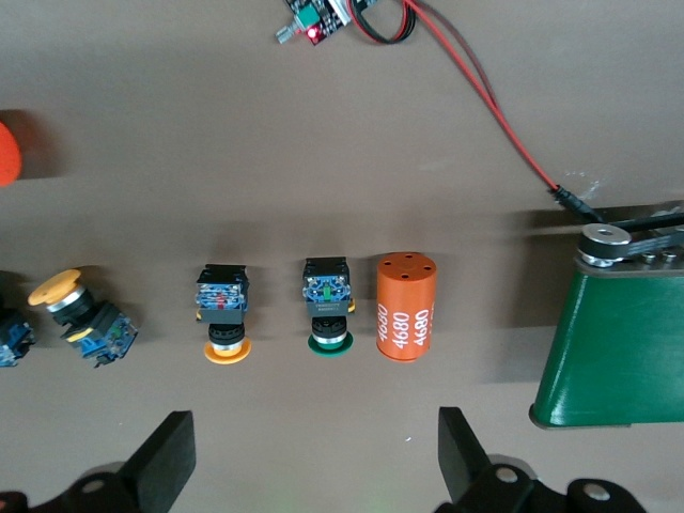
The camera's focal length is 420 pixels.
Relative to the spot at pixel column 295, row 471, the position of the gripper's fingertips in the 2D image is higher.
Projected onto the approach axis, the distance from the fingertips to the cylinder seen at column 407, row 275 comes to 5.7 inches.
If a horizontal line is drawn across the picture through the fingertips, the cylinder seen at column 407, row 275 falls above it.
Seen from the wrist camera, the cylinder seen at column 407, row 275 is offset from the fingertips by 2.2 inches to the right.
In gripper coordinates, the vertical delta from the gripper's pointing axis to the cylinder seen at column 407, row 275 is 1.5 inches up.
